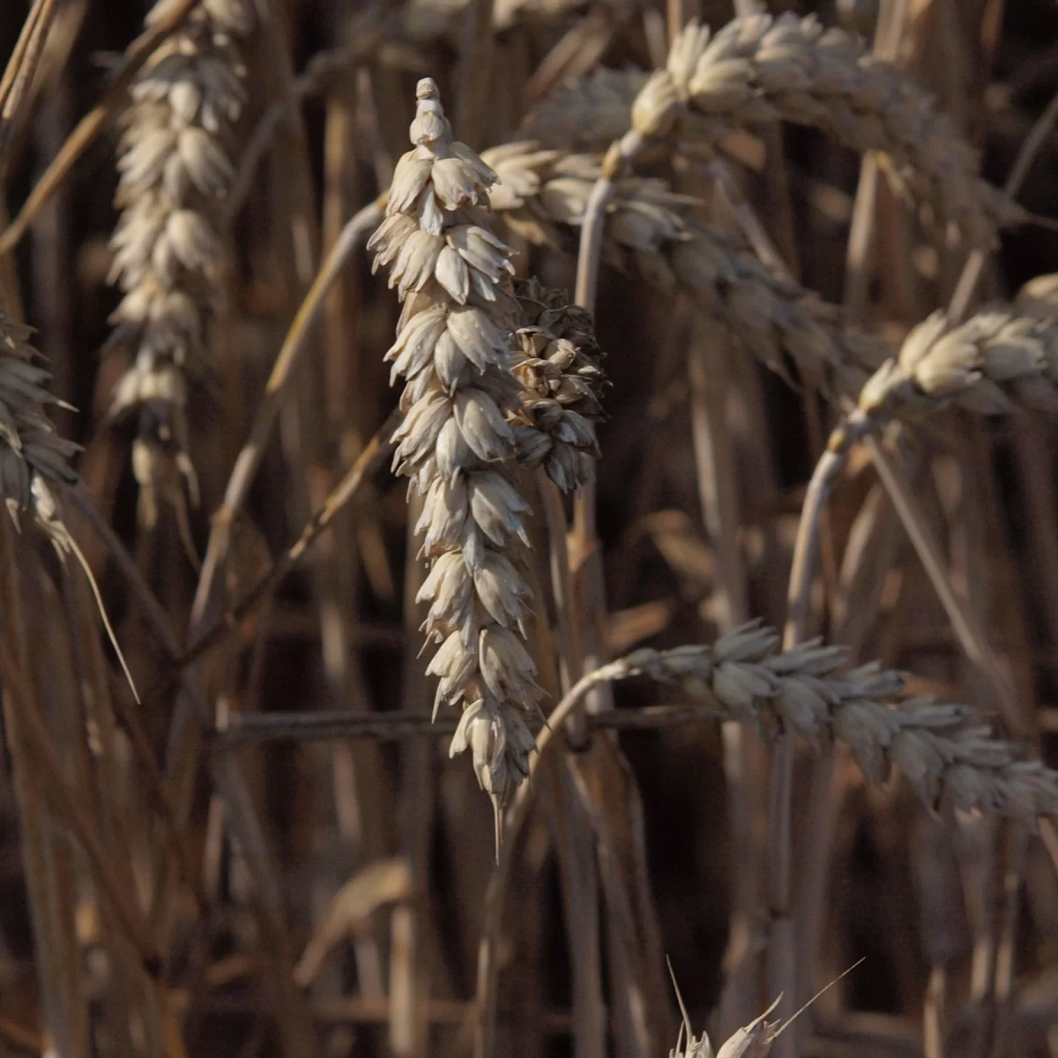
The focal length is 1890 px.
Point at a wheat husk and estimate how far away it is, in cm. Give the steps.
Location: (464, 443)
Opposite edges: (427, 78), (501, 829)
Apparent size = sqrt((501 - 427)^2 + (829 - 78)^2) = 755 px
Actual size ≈ 9.2 cm
Depth = focal length * actual size / apparent size = 1890 * 9.2 / 755 = 23.0 cm
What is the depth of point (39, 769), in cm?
29.3
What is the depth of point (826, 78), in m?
0.31
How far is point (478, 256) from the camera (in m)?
0.23
